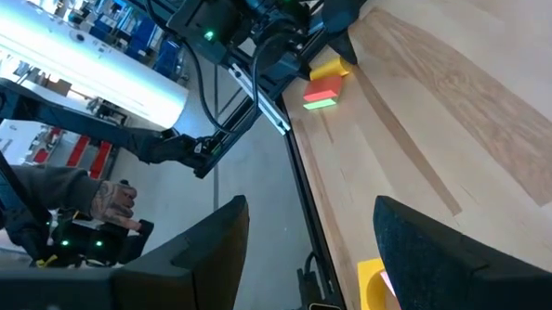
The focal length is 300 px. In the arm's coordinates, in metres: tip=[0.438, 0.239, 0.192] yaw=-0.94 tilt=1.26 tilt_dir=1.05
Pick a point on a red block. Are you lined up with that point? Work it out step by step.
Red block: pixel (324, 87)
Spot straight below the gripper: (521, 301)
Offset right in the image ≈ -0.104 m
Offset up in the image ≈ 0.303 m
Image right, in the arm's axes = (cos(yaw), sin(yaw)) = (cos(-0.94), sin(-0.94)) = (0.590, -0.808)
Image up, in the arm's axes = (-sin(yaw), cos(yaw)) = (0.808, 0.590)
Move = offset right · image right + offset up · image up = -0.104 · (0.590, -0.808) + 0.303 · (0.808, 0.590) = (0.183, 0.263) m
Target = tip + move = (0.438, 0.239) + (0.183, 0.263) = (0.621, 0.502) m
Distance to move = √(0.183² + 0.263²) = 0.320 m
Lined up (within 0.02 m)? 0.320 ≥ 0.02, so no
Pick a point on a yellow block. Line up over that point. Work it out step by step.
Yellow block: pixel (337, 67)
Spot straight below the gripper: (521, 301)
Offset right in the image ≈ -0.076 m
Offset up in the image ≈ 0.323 m
Image right, in the arm's axes = (cos(yaw), sin(yaw)) = (cos(-0.94), sin(-0.94)) = (0.590, -0.808)
Image up, in the arm's axes = (-sin(yaw), cos(yaw)) = (0.808, 0.590)
Move = offset right · image right + offset up · image up = -0.076 · (0.590, -0.808) + 0.323 · (0.808, 0.590) = (0.216, 0.252) m
Target = tip + move = (0.438, 0.239) + (0.216, 0.252) = (0.654, 0.491) m
Distance to move = √(0.216² + 0.252²) = 0.332 m
Already lined up (within 0.02 m)? 0.332 ≥ 0.02, so no
